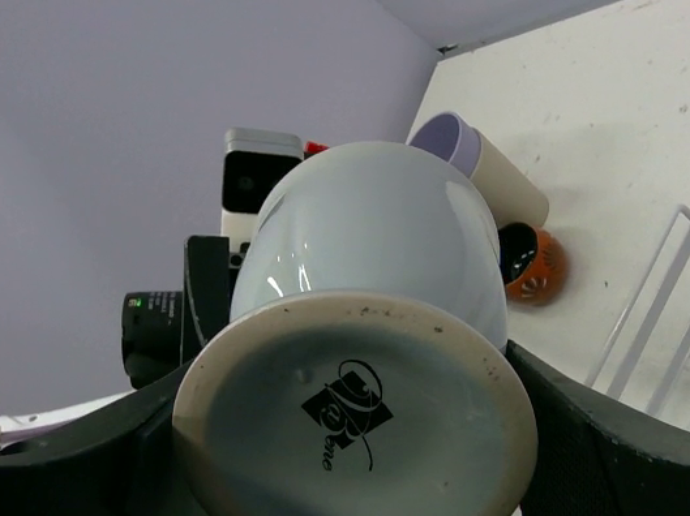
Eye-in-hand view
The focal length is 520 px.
Seen from the camera, the surface at column 334, row 360 lies at a depth of 0.088 m.
Seen from the camera, the orange-red mug near column 531, row 267 lies at a depth of 0.473 m.
Seen from the camera, the surface at column 445, row 216 lies at a depth of 0.115 m.
Seen from the camera, the surface at column 521, row 74 lies at a depth of 0.687 m.
Seen from the camera, the surface at column 543, row 219 lies at a depth of 0.555 m.
Seen from the camera, the surface at column 261, row 300 lies at a depth of 0.109 m.
Seen from the camera, the surface at column 34, row 149 lies at a depth of 0.669 m.
The vector from the surface at column 521, row 74 to the orange-red mug near column 531, row 267 has a length of 0.340 m.
